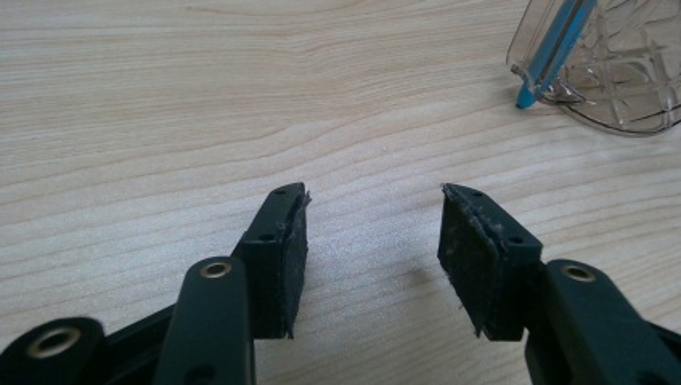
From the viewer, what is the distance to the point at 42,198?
0.12 meters

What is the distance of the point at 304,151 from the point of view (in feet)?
0.45

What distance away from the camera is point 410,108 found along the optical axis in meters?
0.15

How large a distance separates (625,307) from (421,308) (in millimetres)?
57

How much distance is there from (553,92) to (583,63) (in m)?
0.02

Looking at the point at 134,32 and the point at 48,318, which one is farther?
the point at 134,32

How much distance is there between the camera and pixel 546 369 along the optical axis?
63 millimetres

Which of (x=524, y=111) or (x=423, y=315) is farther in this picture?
(x=524, y=111)

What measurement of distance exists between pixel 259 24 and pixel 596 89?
0.526ft

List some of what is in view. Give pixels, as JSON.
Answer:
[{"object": "glass", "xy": [619, 72]}]

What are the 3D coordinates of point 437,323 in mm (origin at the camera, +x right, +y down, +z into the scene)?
(29, 39, 105)

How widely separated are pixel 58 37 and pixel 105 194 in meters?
0.10

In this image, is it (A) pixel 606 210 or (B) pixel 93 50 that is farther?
(B) pixel 93 50

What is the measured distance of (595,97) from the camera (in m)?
0.15

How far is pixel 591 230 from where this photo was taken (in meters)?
0.13

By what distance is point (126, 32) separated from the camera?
167 millimetres

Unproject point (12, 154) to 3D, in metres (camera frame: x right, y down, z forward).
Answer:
(-0.118, -0.014, 0.125)

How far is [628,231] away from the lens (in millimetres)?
128
